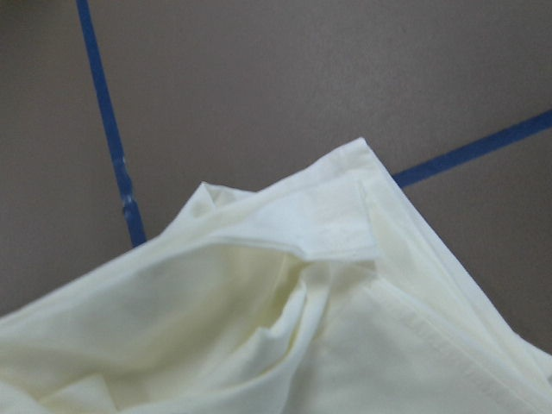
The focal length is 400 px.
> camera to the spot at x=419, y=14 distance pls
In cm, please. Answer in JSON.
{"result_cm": 27.4}
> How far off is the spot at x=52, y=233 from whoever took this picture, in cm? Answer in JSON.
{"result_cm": 27.1}
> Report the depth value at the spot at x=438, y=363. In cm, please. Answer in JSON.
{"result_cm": 19.3}
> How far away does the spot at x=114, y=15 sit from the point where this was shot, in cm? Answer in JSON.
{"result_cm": 33.5}
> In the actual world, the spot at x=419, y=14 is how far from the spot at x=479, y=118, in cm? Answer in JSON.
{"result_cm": 9.0}
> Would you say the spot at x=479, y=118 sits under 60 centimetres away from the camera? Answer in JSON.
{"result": true}
